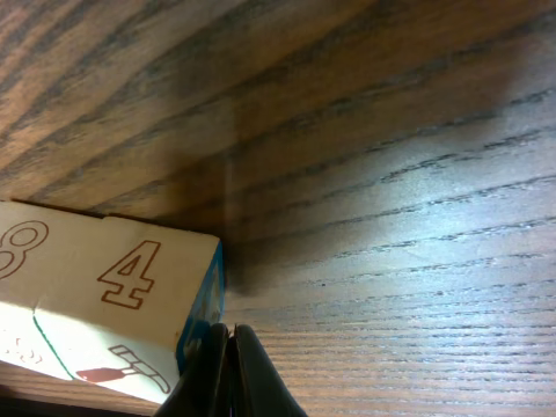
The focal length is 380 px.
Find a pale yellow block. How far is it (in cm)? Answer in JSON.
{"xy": [111, 312], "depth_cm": 7.6}
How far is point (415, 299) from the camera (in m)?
0.09
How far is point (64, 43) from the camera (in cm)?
6.6
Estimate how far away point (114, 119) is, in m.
0.07
